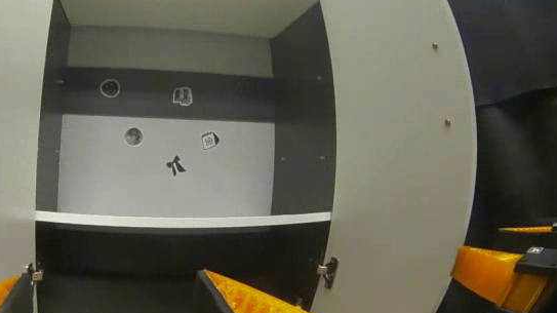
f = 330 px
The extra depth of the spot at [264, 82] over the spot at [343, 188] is 269 mm.
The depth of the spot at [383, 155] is 395 mm.
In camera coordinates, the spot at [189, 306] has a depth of 493 mm.
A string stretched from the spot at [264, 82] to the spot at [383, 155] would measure 420 mm.
